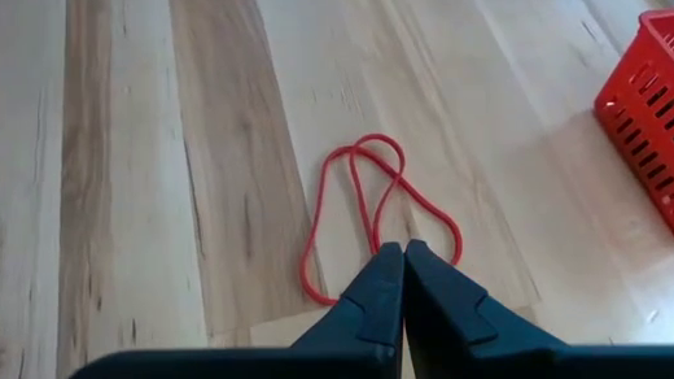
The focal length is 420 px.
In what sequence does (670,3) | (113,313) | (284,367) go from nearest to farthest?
(284,367) → (113,313) → (670,3)

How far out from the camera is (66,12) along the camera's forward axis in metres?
0.200

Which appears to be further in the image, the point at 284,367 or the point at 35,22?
the point at 35,22

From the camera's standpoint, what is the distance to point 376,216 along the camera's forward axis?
17.4 cm

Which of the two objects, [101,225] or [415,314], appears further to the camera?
[101,225]

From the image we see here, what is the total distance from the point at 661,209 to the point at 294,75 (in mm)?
196

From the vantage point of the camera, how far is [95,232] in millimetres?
156

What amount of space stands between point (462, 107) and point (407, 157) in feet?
0.155

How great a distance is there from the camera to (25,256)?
0.488ft

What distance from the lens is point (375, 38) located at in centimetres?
22.7

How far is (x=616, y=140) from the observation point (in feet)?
0.713

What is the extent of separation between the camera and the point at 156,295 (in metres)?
0.149

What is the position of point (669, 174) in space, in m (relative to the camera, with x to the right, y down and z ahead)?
(0.161, -0.007, 0.191)

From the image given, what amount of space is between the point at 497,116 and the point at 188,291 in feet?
0.550

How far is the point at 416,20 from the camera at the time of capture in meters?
0.240

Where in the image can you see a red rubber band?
(366, 218)

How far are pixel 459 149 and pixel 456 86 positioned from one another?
0.135ft

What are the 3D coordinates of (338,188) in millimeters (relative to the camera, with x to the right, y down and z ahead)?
(1, 0, 180)
